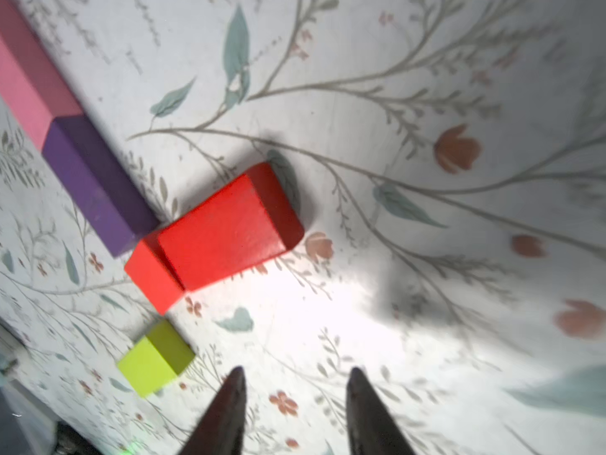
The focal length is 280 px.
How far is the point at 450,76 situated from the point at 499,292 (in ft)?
0.20

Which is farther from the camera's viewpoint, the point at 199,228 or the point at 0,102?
the point at 0,102

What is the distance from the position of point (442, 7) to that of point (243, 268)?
0.09 meters

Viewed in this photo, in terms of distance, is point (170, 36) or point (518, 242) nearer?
point (518, 242)

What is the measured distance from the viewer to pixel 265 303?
0.13 meters

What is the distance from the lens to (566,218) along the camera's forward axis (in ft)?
0.24

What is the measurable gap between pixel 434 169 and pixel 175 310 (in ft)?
0.49

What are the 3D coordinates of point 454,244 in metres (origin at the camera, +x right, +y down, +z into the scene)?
(0.045, 0.005, 0.086)

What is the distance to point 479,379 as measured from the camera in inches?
3.88

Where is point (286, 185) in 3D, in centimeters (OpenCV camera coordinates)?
(-0.6, -1.4, 10.2)

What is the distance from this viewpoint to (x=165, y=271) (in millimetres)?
127

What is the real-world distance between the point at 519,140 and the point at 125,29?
0.452 ft

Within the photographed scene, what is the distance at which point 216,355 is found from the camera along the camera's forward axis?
16.2cm

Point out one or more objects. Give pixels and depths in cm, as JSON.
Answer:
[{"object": "long red block", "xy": [227, 223], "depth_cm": 10.0}, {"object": "purple block", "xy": [96, 184], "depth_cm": 12.6}, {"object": "lime block", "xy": [153, 359], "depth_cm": 16.4}, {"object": "pink block", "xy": [18, 62], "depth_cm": 11.9}, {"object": "small red square", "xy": [153, 276], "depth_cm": 13.2}]

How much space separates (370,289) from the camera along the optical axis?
10.4cm

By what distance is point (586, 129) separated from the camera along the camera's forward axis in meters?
0.07

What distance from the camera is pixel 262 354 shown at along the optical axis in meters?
0.14

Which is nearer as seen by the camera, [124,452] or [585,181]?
[585,181]
